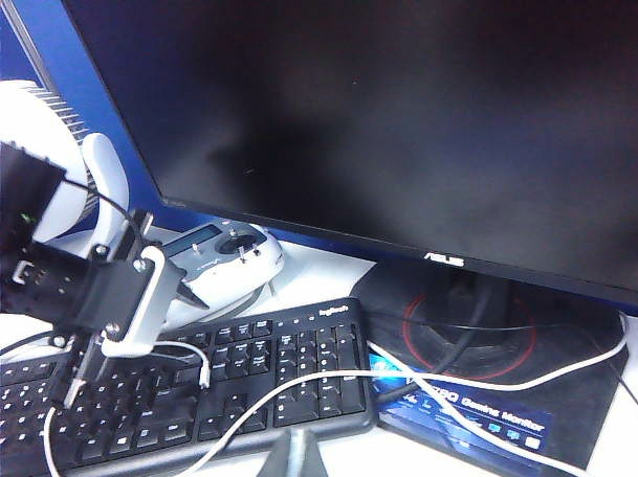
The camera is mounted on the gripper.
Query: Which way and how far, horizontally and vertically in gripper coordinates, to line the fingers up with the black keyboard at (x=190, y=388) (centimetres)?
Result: left 13.3 / down 25.2
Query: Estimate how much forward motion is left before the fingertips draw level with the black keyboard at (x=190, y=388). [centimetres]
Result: 23.8
